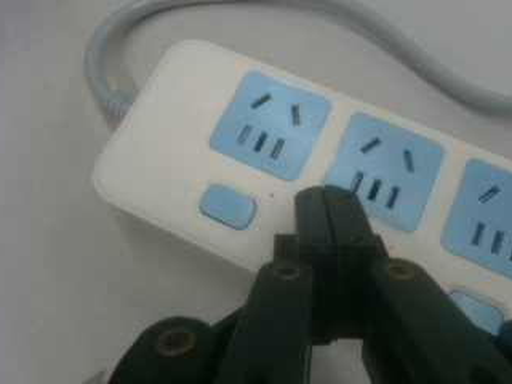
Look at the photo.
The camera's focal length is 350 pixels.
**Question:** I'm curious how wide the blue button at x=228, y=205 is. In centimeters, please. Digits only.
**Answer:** 1.1

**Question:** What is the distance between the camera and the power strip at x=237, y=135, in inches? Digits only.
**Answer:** 4.8

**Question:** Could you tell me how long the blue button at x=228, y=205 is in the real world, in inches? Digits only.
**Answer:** 0.7

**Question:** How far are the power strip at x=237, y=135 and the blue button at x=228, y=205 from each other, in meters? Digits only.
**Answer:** 0.025

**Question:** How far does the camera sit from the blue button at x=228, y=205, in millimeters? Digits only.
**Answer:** 115

